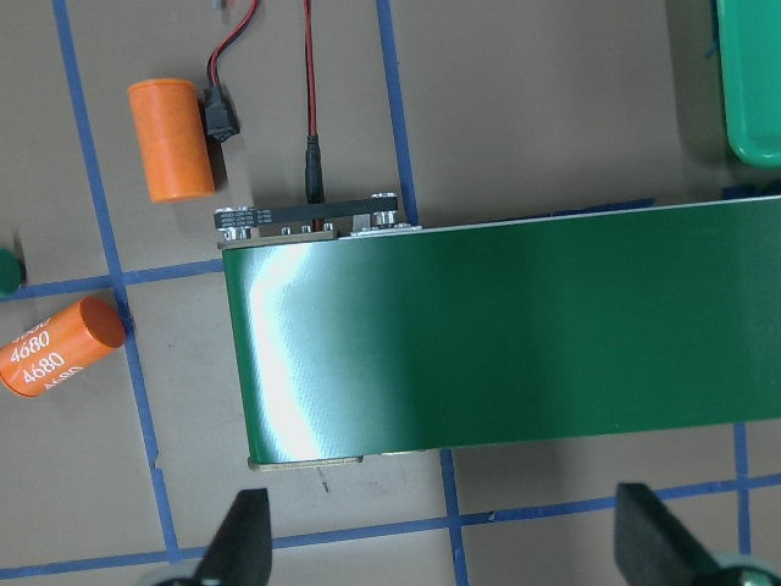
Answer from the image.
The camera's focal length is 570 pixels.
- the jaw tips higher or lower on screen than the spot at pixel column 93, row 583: higher
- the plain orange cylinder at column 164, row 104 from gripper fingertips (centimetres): 34
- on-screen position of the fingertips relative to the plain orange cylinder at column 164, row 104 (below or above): below
